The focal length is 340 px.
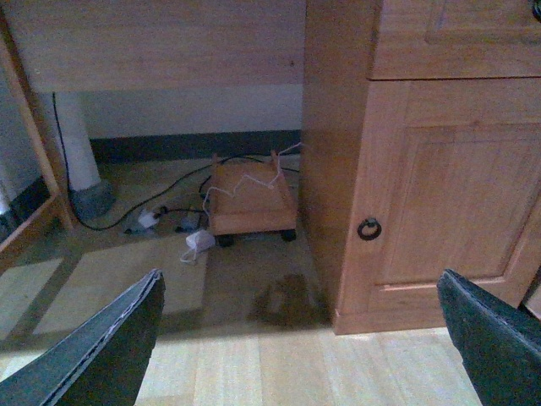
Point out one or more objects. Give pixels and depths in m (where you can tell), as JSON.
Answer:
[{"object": "low wooden trolley", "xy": [250, 204]}, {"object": "floor among loose cables", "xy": [107, 219]}, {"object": "white plug", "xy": [200, 241], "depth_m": 0.999}]

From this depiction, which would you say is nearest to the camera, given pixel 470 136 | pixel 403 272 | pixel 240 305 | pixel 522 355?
pixel 522 355

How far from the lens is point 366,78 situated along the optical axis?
0.476m

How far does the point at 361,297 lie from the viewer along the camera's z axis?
0.657 metres

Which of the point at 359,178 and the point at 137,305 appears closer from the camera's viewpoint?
the point at 137,305

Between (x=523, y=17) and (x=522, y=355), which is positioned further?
(x=523, y=17)

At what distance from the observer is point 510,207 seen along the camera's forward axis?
0.593 meters

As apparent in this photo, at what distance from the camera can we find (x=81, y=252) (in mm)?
993

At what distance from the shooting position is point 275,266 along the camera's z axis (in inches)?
36.41

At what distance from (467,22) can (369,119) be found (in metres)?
0.168

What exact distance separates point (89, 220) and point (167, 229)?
0.304m

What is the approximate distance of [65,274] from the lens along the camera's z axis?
0.909 m

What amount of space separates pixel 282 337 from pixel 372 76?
547mm

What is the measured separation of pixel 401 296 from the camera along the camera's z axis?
2.176ft

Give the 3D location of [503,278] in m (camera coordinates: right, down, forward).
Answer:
(0.459, 0.141, 0.658)

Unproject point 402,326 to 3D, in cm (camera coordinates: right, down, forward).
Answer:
(27.4, 24.8, 69.4)

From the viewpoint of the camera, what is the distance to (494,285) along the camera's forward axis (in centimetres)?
66.2

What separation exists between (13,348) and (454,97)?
0.958 m
